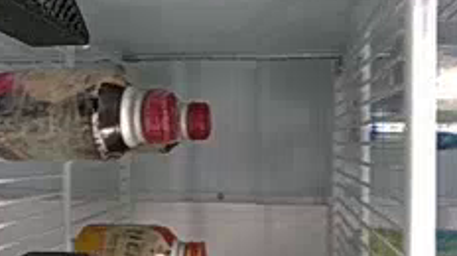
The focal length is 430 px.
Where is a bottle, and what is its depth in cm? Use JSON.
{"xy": [140, 249], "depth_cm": 40.8}
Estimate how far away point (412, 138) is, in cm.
21.3
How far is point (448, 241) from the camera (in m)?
0.396
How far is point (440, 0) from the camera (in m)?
0.343
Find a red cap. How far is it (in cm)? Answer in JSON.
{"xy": [160, 117], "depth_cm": 28.5}
